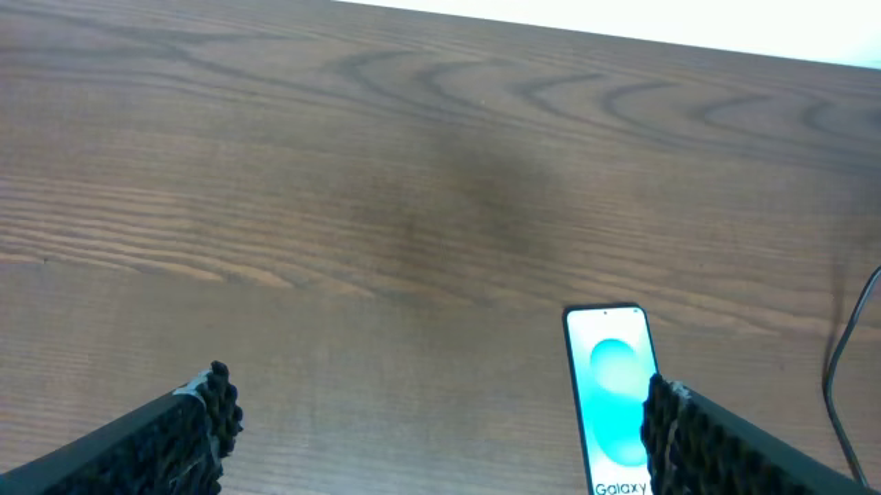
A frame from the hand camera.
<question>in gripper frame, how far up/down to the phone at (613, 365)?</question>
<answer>down by 19 centimetres</answer>
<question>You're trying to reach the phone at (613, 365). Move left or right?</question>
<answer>right</answer>
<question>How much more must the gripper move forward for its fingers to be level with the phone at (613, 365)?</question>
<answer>about 23 centimetres</answer>
